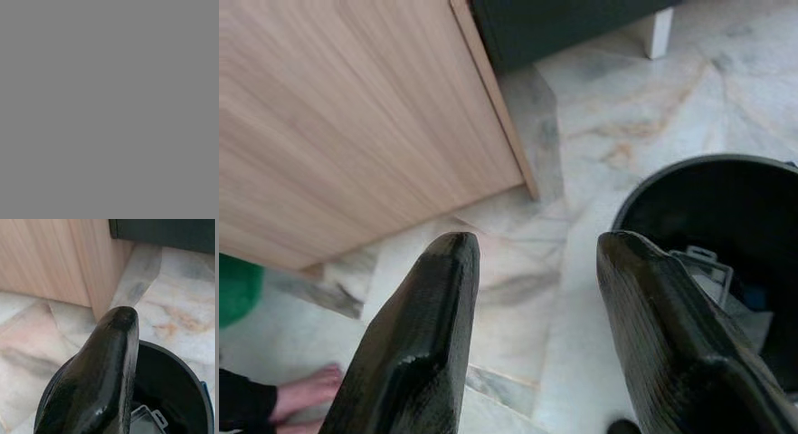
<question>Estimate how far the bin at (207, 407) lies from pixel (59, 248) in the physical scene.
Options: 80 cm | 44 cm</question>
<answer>44 cm</answer>
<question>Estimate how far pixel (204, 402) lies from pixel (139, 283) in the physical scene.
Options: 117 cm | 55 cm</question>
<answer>55 cm</answer>
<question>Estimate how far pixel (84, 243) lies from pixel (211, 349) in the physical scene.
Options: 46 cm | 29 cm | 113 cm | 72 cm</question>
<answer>46 cm</answer>
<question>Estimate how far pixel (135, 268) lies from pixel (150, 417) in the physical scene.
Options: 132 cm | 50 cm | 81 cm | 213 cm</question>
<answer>50 cm</answer>
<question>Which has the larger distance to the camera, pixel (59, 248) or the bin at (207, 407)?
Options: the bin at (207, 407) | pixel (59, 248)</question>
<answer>pixel (59, 248)</answer>
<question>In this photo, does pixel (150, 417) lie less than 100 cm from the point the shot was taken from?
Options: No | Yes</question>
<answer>Yes</answer>
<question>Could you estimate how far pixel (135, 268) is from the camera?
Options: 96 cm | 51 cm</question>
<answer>96 cm</answer>
